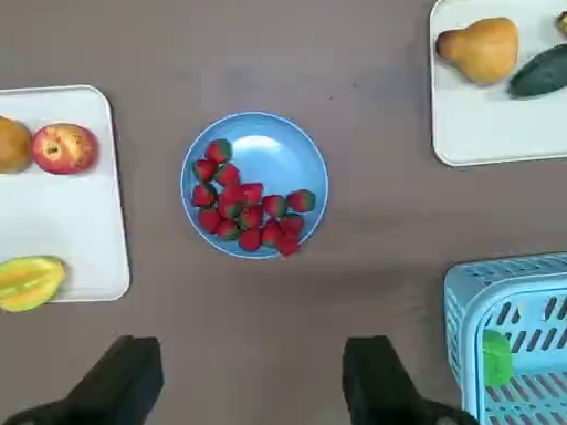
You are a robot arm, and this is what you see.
the spot at (516,199) z distance from camera = 58.6 centimeters
the spot at (6,47) depth from viewpoint = 57.5 centimeters
the spot at (343,194) distance from viewpoint = 59.4 centimeters
